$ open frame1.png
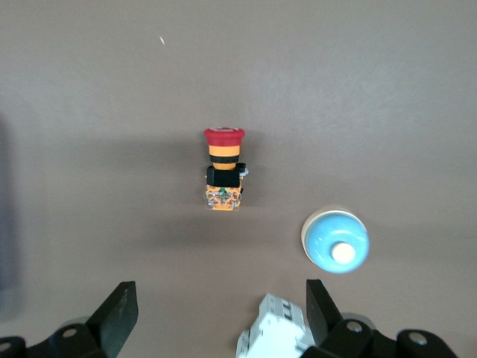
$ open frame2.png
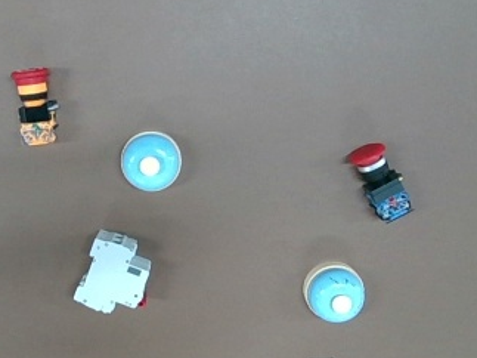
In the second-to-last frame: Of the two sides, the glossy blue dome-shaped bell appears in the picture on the right.
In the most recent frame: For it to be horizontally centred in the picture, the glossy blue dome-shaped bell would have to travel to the right.
